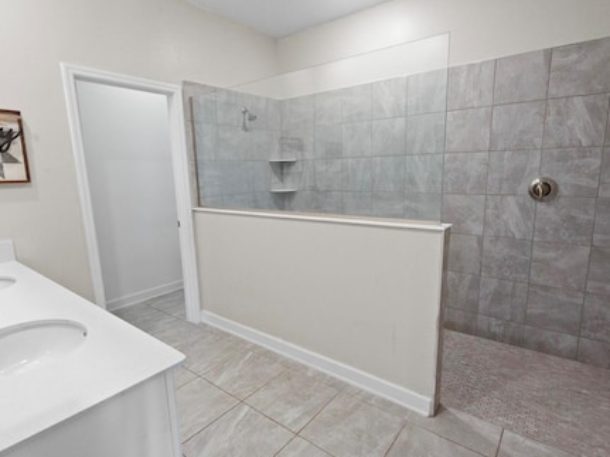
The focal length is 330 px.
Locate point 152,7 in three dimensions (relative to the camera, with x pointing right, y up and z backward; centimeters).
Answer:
(-112, 163, -245)

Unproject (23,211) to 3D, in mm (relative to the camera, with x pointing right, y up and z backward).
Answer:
(-1698, 103, -2041)

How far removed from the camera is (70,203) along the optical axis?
2.23 m

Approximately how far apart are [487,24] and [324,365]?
2600 mm

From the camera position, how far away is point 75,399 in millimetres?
797

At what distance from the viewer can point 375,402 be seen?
1.91 metres

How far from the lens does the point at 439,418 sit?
1.77 metres

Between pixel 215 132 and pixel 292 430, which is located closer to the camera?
pixel 292 430

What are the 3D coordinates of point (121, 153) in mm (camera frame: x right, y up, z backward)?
(-1853, 760, -3386)

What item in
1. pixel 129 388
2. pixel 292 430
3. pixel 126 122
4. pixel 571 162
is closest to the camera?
pixel 129 388

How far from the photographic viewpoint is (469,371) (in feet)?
7.12

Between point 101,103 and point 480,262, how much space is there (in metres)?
3.67

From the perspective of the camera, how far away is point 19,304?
1.36 m

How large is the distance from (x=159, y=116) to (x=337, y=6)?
2.15m

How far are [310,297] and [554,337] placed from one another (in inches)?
68.2

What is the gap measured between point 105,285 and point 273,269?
6.51 ft

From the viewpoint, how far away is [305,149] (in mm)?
2737

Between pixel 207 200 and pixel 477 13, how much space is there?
250 centimetres

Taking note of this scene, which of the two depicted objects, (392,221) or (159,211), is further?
(159,211)

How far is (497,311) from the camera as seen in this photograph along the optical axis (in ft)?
8.19

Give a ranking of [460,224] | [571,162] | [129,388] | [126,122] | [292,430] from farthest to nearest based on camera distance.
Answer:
[126,122] → [460,224] → [571,162] → [292,430] → [129,388]

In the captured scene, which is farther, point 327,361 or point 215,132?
point 215,132

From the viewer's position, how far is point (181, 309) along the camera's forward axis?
337 cm
